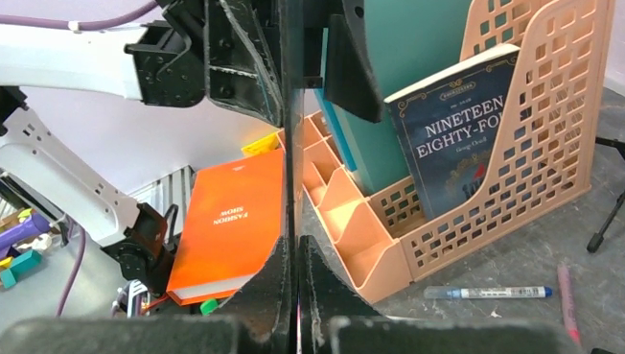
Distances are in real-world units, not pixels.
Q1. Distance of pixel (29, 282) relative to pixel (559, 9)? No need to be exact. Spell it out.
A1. thirty-eight inches

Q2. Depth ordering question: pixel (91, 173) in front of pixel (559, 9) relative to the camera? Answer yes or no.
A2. no

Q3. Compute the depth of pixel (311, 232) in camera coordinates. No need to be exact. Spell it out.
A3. twenty-five inches

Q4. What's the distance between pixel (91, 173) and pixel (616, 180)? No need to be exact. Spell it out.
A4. twenty-six inches

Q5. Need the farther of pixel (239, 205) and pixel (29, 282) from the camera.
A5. pixel (29, 282)

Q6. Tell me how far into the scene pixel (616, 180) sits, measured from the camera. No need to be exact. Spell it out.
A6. twenty-one inches

